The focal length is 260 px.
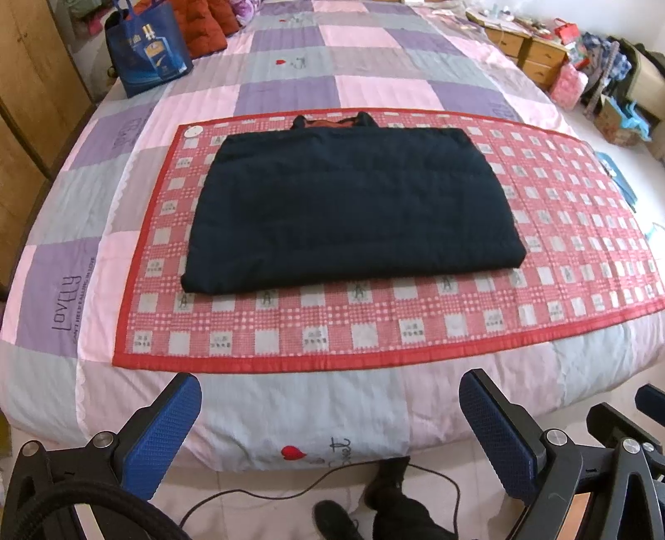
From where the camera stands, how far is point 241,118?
0.637 meters

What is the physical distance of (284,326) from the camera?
438 millimetres

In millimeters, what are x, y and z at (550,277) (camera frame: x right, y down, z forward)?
(465, -3, 429)

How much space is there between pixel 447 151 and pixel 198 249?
1.815 ft

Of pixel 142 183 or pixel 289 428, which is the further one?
pixel 142 183

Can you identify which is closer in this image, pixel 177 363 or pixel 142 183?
pixel 177 363

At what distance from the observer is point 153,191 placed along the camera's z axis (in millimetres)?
543

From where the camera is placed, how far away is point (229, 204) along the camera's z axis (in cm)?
48.6

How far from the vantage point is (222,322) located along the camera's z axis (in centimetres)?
43.9

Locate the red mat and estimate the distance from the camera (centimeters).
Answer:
[415, 332], 42.7 centimeters

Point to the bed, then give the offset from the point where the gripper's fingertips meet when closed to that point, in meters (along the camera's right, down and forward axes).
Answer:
[290, 411], offset (-0.061, 0.169, 0.246)

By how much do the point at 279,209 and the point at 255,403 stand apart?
335mm

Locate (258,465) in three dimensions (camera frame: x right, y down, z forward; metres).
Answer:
(-0.116, 0.303, 0.351)

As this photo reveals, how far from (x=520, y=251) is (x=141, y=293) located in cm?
74.4

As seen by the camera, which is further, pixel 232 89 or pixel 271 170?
pixel 232 89

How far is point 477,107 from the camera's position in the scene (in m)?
0.658

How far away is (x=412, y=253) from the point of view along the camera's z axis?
0.434m

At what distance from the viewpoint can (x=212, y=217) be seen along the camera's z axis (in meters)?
0.479

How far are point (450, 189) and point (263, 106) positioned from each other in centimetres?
57.7
